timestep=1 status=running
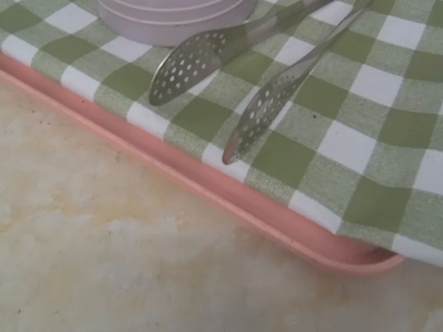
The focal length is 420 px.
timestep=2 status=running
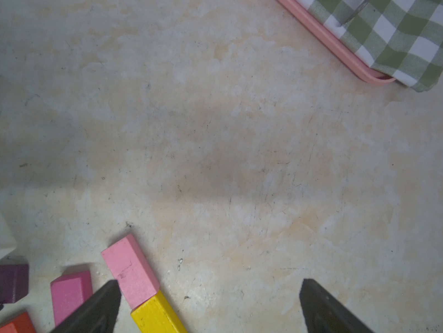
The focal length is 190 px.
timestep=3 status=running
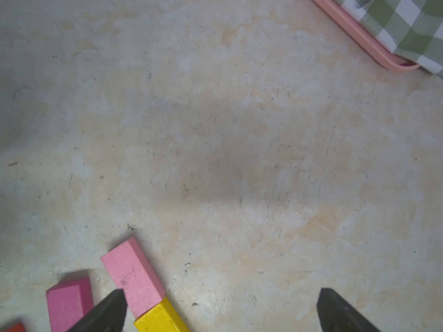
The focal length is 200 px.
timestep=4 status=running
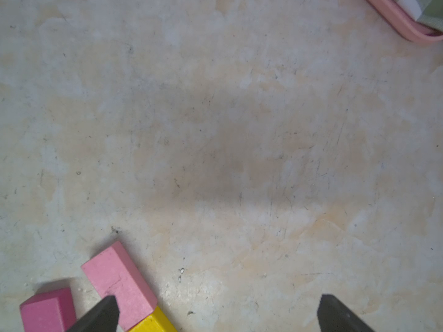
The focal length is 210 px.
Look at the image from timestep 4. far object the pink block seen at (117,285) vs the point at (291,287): the point at (291,287)
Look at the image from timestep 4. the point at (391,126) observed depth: 7.8 inches
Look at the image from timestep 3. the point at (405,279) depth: 8.0 inches
